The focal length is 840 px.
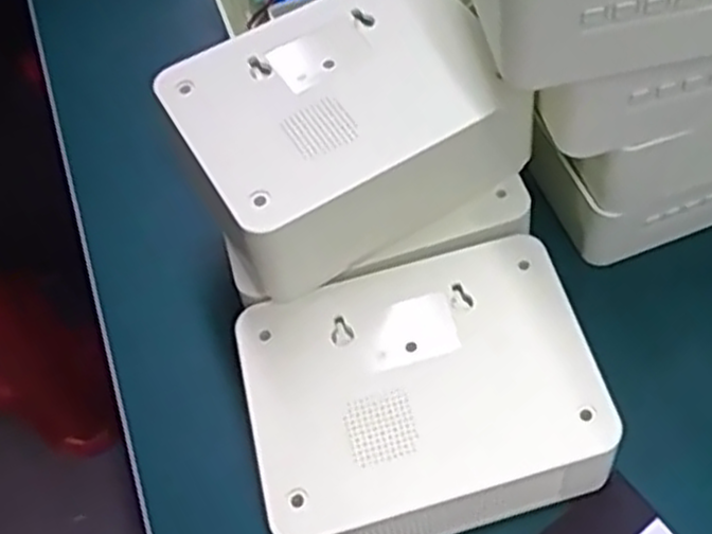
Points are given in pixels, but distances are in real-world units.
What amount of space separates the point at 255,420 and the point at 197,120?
0.415 feet

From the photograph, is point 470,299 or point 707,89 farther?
point 470,299

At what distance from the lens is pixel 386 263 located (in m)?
0.372

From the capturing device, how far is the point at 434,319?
1.170 feet

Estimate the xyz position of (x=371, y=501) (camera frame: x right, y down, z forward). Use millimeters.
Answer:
(6, 86, 321)

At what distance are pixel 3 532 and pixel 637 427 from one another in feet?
3.542

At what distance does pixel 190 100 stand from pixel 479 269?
14.5 cm

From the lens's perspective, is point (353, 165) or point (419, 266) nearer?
point (353, 165)

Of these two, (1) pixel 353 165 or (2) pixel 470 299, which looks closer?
(1) pixel 353 165

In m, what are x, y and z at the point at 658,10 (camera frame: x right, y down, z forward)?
(0.103, -0.087, 0.275)

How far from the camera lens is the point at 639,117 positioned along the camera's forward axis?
0.328 m

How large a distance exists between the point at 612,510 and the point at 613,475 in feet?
0.047

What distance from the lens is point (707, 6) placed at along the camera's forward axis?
0.912 ft

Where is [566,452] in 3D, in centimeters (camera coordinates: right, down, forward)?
(8.0, 7.0, 32.1)

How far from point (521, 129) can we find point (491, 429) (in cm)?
12.9

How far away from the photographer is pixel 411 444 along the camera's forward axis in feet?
1.084

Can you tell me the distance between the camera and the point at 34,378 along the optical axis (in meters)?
1.146

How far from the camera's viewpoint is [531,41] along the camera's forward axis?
28.2cm

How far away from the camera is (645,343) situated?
15.48 inches

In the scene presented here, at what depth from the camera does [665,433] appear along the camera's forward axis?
371mm

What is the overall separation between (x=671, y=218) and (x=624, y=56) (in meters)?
0.134
